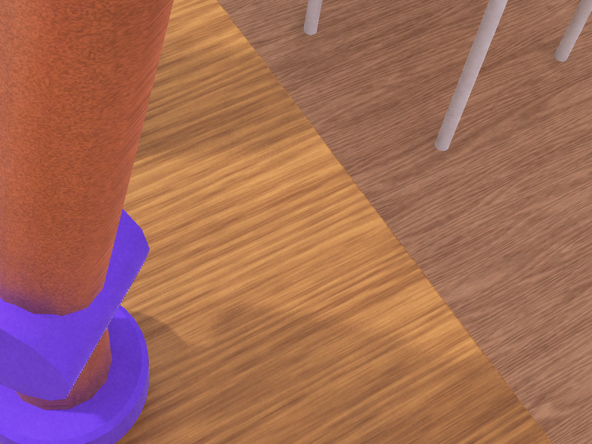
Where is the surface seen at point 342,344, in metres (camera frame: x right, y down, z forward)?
(0.033, 0.085, 0.671)

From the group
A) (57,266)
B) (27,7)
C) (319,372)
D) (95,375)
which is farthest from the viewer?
(319,372)

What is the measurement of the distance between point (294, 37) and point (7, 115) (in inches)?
67.37

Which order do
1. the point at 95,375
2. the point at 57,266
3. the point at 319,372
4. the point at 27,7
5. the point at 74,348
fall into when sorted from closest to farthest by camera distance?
the point at 27,7
the point at 57,266
the point at 74,348
the point at 95,375
the point at 319,372

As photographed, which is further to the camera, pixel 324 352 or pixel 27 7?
pixel 324 352

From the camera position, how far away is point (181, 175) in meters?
0.732

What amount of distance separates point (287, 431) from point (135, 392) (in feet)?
0.342

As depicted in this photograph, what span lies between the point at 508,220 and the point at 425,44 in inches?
17.61

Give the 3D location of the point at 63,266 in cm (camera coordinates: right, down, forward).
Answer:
(-10.4, 2.0, 43.0)

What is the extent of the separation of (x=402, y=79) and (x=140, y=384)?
1461mm

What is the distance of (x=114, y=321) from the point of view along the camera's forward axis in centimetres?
62.3

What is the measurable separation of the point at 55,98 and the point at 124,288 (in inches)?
8.72

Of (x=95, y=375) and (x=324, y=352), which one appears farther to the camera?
(x=324, y=352)

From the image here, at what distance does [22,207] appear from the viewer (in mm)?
384

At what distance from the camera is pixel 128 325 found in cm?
62.3

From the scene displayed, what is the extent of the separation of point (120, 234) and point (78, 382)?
107 millimetres

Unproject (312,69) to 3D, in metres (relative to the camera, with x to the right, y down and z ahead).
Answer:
(0.034, -0.310, 1.964)

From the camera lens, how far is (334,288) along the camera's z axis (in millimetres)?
694

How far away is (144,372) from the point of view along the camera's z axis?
61.0cm

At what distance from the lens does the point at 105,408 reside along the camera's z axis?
1.942 ft

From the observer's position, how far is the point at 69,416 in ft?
1.925

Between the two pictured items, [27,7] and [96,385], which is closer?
[27,7]

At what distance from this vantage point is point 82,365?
49.9 cm
